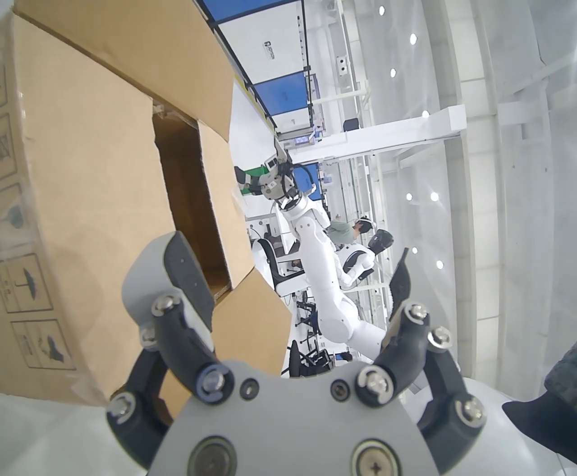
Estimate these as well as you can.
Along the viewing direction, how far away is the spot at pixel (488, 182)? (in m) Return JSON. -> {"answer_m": 3.801}
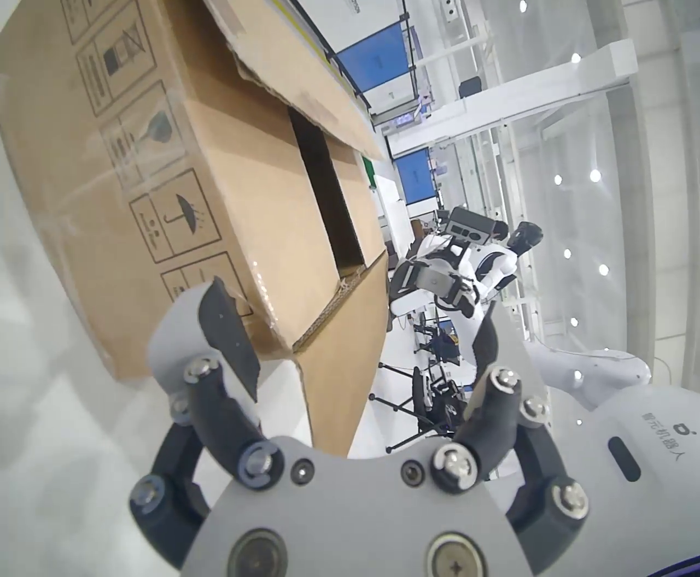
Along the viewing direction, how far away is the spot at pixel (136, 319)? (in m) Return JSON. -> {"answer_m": 0.150}
